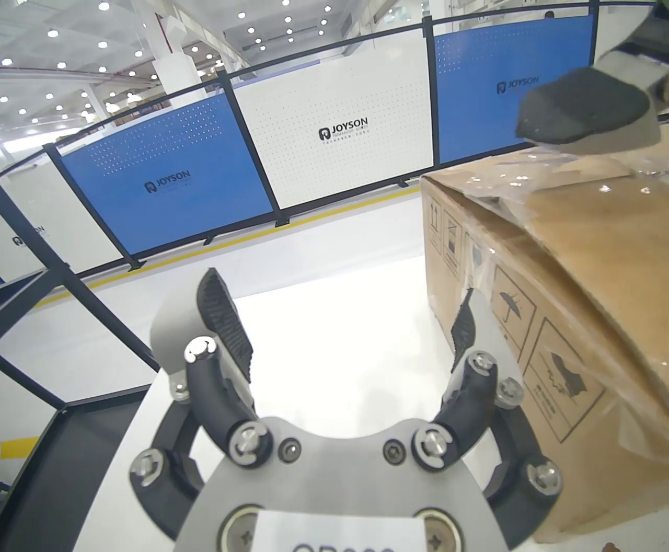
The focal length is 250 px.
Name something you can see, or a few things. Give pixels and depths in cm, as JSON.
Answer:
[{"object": "box", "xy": [548, 294], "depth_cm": 9.7}]

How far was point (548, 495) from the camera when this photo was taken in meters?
0.061

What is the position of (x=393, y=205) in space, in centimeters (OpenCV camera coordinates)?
(44.0, -58.0, 205.5)

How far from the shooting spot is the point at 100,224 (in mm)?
2043

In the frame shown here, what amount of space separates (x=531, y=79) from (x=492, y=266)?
2793mm

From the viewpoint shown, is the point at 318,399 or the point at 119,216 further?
the point at 119,216

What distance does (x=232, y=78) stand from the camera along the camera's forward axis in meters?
1.670

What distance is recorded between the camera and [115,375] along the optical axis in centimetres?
122.6

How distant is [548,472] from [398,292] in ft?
0.946

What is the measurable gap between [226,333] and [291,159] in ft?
7.229

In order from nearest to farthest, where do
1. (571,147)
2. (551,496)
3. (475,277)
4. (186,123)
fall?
(551,496)
(571,147)
(475,277)
(186,123)

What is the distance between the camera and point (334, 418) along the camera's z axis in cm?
23.8

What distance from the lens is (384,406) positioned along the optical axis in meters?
0.235

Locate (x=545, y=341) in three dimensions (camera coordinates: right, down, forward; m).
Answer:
(0.089, 0.029, 0.105)

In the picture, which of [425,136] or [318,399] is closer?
[318,399]

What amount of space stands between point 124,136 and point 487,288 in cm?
253.0

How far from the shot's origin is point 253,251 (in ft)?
6.518

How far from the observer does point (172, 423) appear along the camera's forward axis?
7.5 cm
